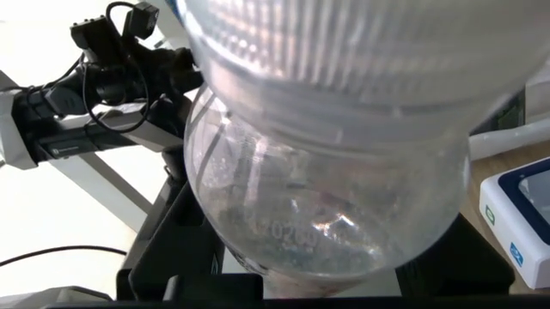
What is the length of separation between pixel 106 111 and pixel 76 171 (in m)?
1.047

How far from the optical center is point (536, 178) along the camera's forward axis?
10.26 inches

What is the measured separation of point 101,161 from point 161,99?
42.92 inches

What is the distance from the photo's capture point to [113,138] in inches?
17.74

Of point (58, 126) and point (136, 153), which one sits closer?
point (58, 126)

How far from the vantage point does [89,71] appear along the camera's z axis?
0.388 meters

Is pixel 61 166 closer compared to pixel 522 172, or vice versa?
pixel 522 172

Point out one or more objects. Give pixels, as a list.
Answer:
- bottle [326,172]

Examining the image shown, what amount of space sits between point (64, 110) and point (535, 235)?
57.4 centimetres

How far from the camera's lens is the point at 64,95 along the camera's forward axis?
0.405 meters

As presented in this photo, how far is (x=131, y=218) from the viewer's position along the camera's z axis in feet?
4.781

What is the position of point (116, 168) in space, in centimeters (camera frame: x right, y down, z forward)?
(-75.1, 7.2, 134.6)

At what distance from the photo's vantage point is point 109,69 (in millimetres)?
390

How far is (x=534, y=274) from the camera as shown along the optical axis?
223 mm

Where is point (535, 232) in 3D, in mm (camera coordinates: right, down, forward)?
(217, 65, 232)

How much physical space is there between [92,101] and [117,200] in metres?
1.150

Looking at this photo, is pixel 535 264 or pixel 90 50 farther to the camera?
pixel 90 50

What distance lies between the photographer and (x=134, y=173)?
1426mm
